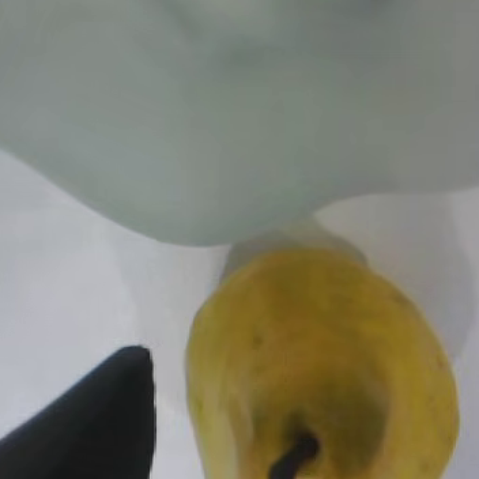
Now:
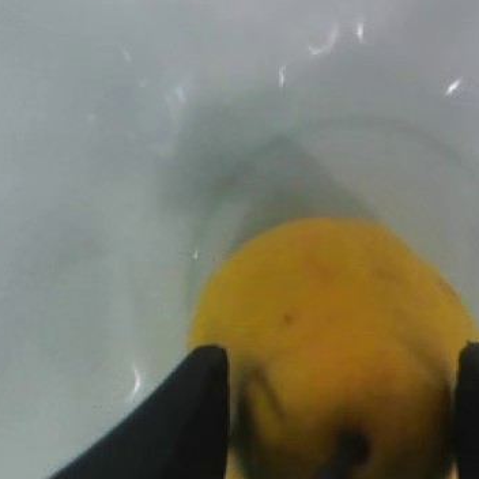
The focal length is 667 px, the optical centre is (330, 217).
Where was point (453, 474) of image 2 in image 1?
on the gripper
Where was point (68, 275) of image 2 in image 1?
out of view
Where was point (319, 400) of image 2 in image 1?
moved
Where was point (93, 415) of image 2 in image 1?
out of view
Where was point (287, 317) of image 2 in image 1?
moved
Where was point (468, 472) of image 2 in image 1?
on the gripper
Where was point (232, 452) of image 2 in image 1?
on the gripper
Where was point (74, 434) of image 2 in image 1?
out of view
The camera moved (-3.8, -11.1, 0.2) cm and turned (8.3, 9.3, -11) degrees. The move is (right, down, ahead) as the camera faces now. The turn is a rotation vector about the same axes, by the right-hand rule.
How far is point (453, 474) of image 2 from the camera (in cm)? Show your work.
Match in image 1: it moves with the camera, so can't triangulate
Estimated depth ≈ 11.8 cm
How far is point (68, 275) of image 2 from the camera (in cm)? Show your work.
Match in image 1: out of view, so can't triangulate
Estimated depth ≈ 16.5 cm
